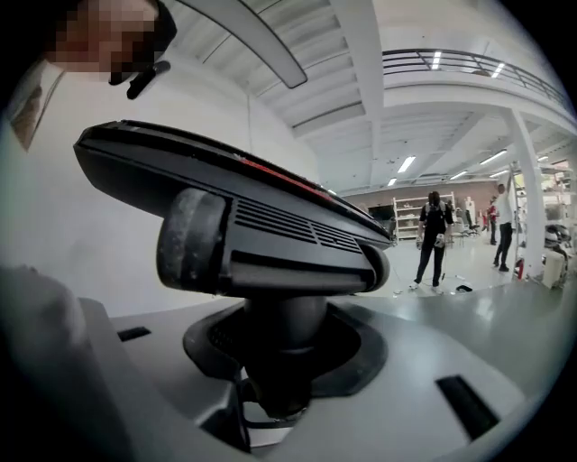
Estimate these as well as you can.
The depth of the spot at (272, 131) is 4.6 ft.
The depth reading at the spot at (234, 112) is 3.1 ft.
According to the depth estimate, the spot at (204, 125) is 2.4 ft from the camera.
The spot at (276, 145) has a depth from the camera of 4.7 ft.
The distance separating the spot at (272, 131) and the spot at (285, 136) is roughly 0.9 ft.
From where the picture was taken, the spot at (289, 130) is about 5.7 ft away.
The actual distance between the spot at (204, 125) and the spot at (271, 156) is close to 2.5 ft.
